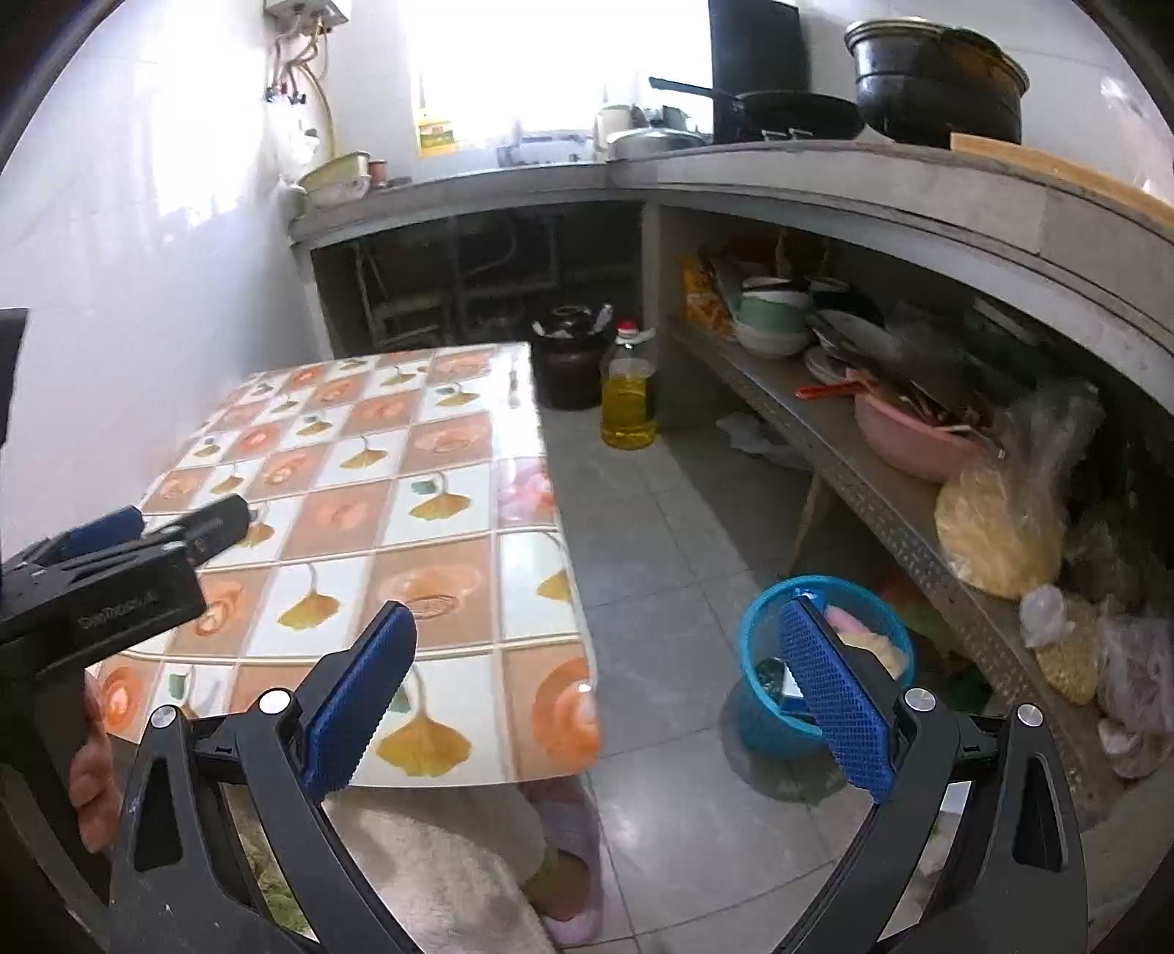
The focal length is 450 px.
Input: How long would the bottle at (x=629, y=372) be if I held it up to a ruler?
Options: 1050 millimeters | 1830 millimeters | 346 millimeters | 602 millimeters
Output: 346 millimeters
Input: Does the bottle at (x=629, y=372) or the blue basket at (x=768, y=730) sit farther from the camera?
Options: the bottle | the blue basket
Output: the bottle
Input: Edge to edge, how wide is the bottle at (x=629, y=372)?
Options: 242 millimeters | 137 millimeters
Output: 137 millimeters
